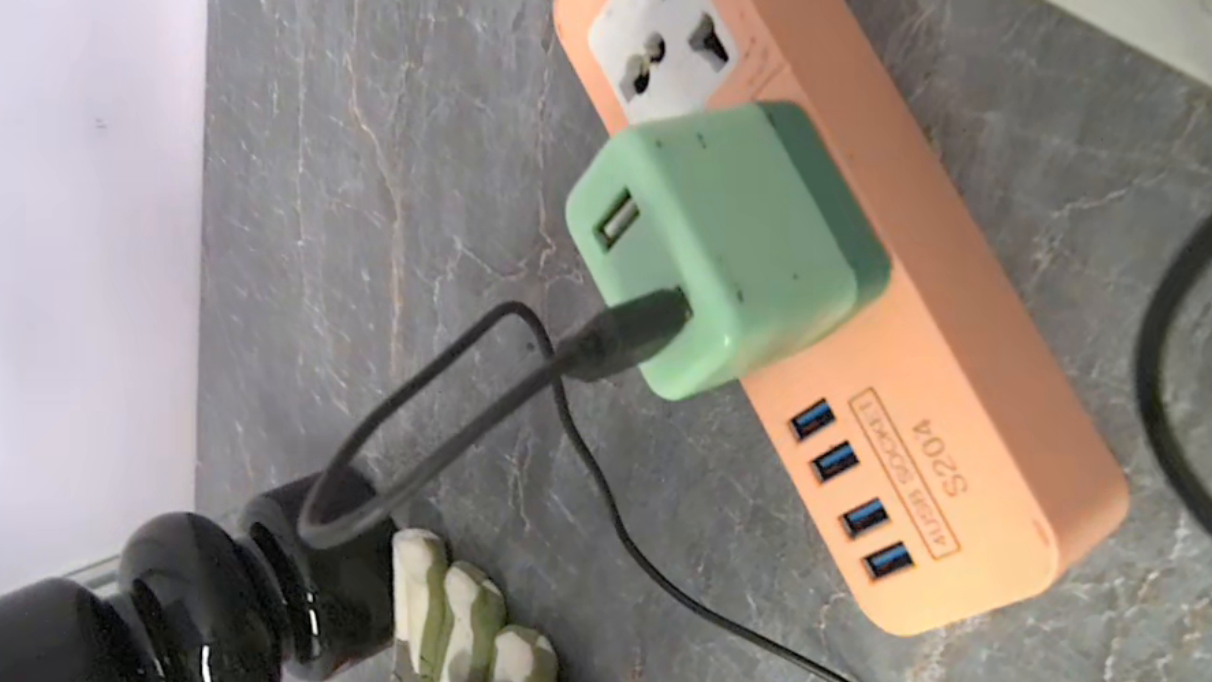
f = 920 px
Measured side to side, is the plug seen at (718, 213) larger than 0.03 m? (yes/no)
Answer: yes
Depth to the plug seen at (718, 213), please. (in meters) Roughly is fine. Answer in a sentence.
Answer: The distance from the camera to the plug seen at (718, 213) is 0.15 m.
